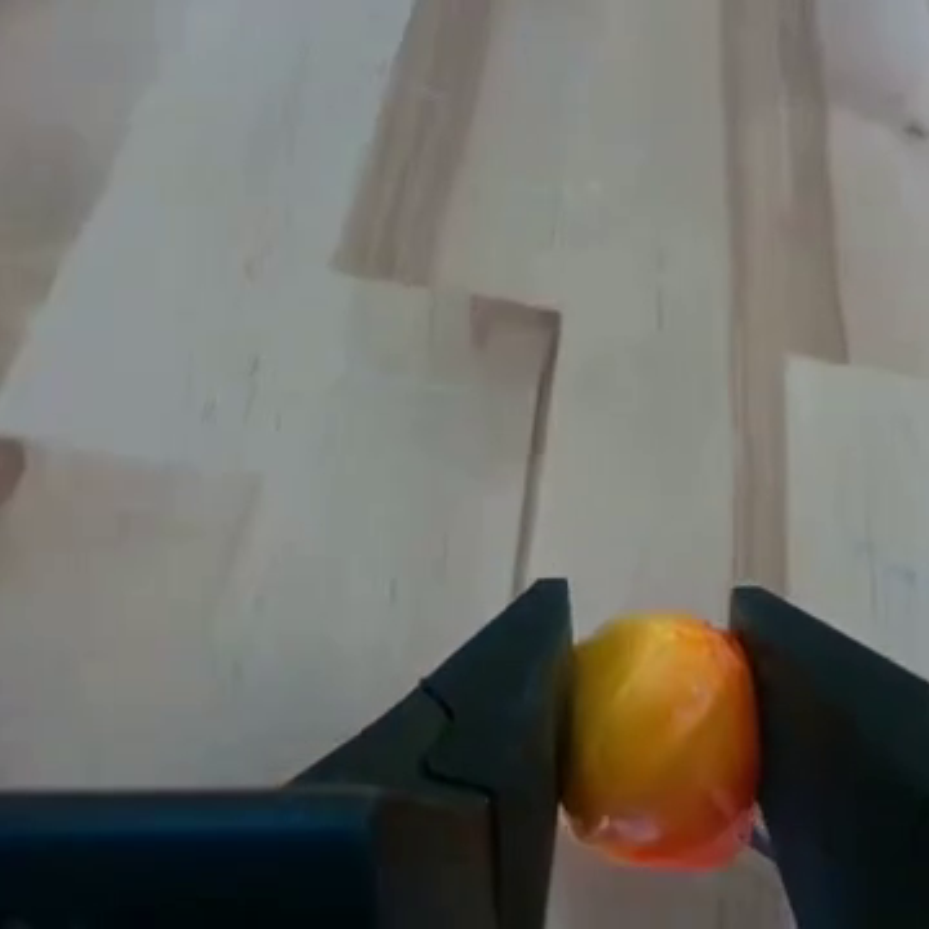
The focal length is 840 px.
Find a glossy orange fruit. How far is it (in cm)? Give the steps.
Position in the image: (659, 736)
Edges: (654, 865), (673, 615)
Apparent size = √((673 − 654)² + (865 − 615)²) = 251 px
True size ≈ 2.7 cm
Depth = focal length × true size / apparent size = 840 × 2.7 / 251 = 9.0 cm
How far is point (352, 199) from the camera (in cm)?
16.1
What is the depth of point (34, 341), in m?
0.137
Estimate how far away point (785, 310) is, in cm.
16.7
